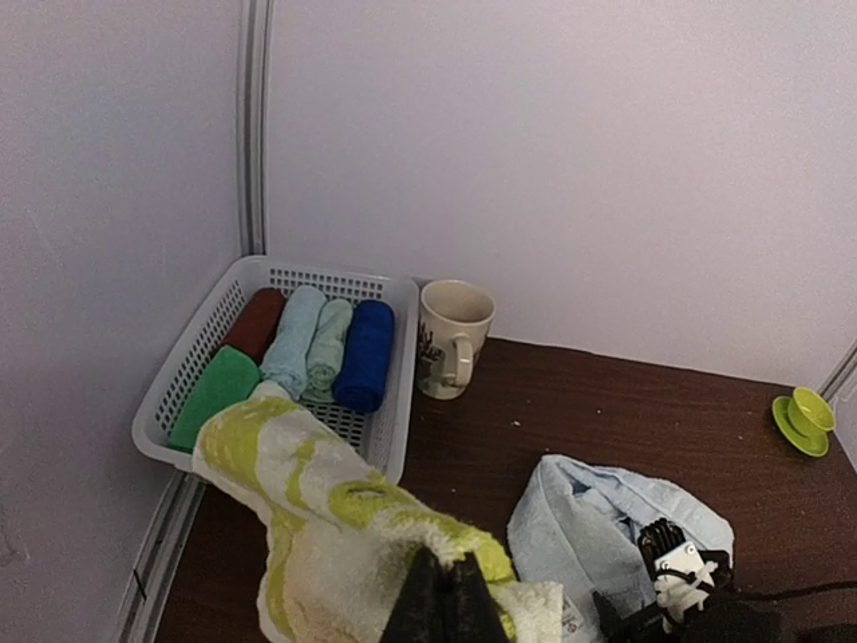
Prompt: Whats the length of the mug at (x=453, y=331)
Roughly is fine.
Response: 0.15 m

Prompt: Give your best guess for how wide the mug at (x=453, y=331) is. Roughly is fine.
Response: 0.08 m

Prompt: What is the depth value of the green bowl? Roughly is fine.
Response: 0.67 m

